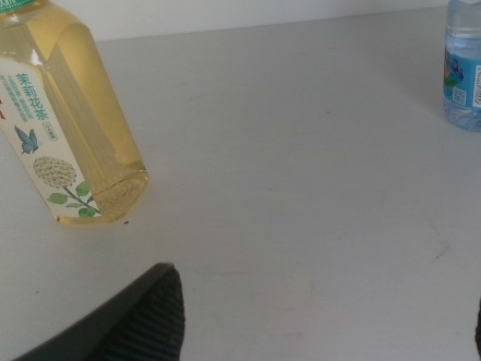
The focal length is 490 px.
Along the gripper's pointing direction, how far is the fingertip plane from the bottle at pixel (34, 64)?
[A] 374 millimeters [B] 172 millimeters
[B] 172 millimeters
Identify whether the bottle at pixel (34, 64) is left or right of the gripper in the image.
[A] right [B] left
[B] left
